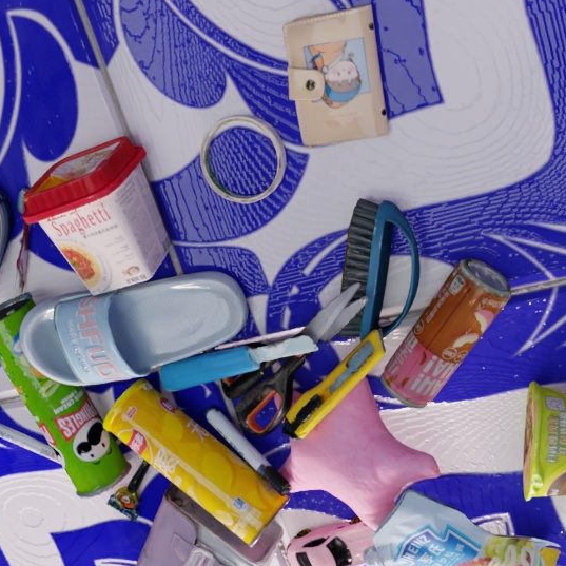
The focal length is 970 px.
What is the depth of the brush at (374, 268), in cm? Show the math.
Opposite edges: (371, 200), (361, 337)
Real span across the view ≈ 13.1 cm
Apparent span = √((371 - 361)² + (337 - 200)²) = 137 px
Depth = focal length · real span / apparent span = 970 · 13.1 / 137 = 92.8 cm
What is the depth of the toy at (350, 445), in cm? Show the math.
Opposite edges: (291, 491), (380, 415)
Real span across the view ≈ 11.9 cm
Apparent span = √((380 - 291)² + (491 - 415)²) = 117 px
Depth = focal length · real span / apparent span = 970 · 11.9 / 117 = 98.7 cm
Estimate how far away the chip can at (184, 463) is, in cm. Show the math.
Opposite edges: (118, 398), (269, 522)
Real span across the view ≈ 21.5 cm
Apparent span = √((269 - 118)² + (522 - 398)²) = 195 px
Depth = focal length · real span / apparent span = 970 · 21.5 / 195 = 106.9 cm
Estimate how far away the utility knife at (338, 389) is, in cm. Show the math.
Opposite edges: (286, 433), (382, 337)
Real span across the view ≈ 13.3 cm
Apparent span = √((382 - 286)² + (433 - 337)²) = 136 px
Depth = focal length · real span / apparent span = 970 · 13.3 / 136 = 94.9 cm
